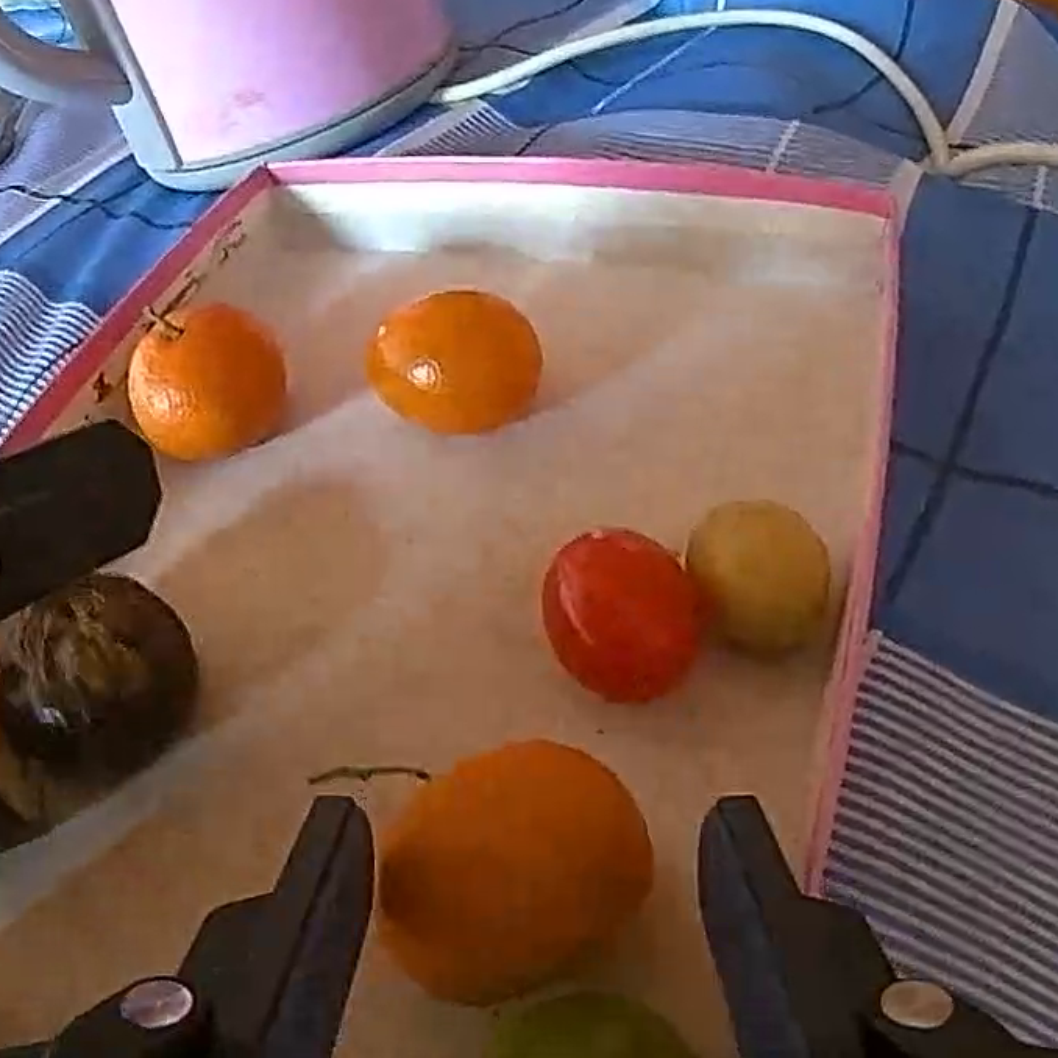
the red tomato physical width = 3.0 cm
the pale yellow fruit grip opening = 2.3 cm
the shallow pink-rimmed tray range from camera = 19.9 cm
